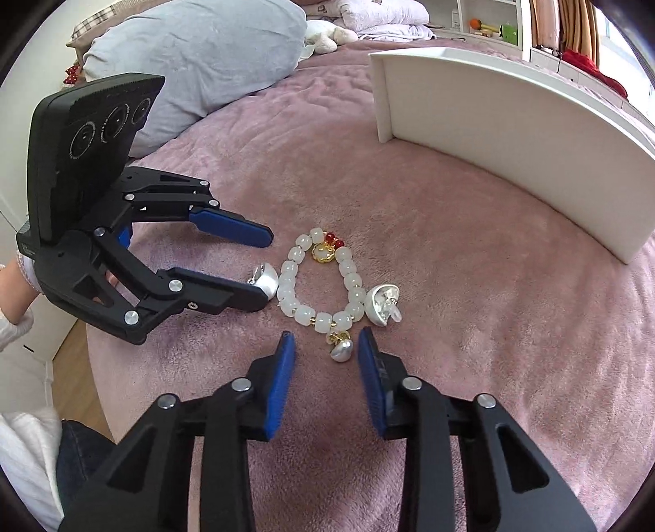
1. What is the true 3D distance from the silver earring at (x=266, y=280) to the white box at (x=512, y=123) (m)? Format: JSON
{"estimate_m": 0.208}
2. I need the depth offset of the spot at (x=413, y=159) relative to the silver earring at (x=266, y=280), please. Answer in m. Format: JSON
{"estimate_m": 0.061}
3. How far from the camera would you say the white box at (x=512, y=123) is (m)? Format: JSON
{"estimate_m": 0.125}
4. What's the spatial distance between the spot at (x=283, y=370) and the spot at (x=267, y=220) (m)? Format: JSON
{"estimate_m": 0.127}
